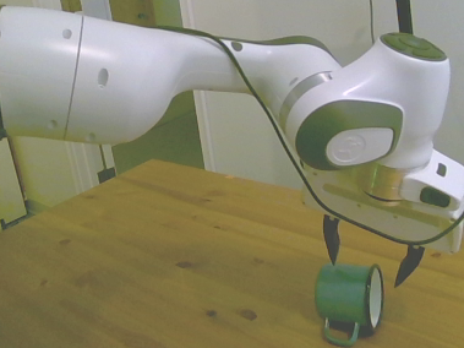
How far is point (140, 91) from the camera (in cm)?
38.3
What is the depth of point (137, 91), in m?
0.38
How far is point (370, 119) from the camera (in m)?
0.45
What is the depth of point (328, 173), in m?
0.59
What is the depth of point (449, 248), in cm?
56.3
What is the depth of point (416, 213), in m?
0.57
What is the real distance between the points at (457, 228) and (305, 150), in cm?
21.7
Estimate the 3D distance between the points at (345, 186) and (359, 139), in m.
0.15
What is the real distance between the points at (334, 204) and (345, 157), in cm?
16.4
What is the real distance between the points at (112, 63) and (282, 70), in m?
0.21
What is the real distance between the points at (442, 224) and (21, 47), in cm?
48.3
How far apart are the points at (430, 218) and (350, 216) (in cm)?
9.5
